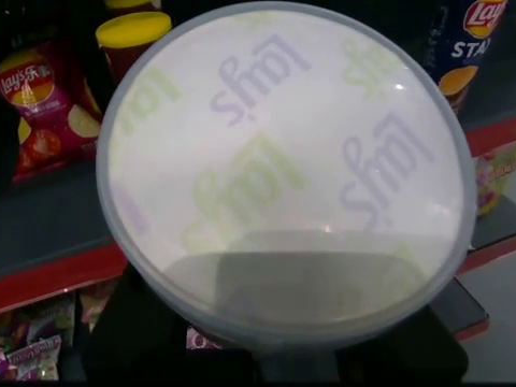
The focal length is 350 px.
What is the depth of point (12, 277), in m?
0.394
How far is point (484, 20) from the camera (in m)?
0.393
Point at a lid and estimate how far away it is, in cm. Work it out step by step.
Pixel: (131, 30)
Endpoints: (97, 39), (170, 20)
Span in the image = sqrt((170 - 97)^2 + (39 - 20)^2) = 75 px
True span ≈ 6.9 cm
Depth = focal length * true span / span in the image = 350 * 6.9 / 75 = 32.2 cm
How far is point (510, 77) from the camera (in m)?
0.569
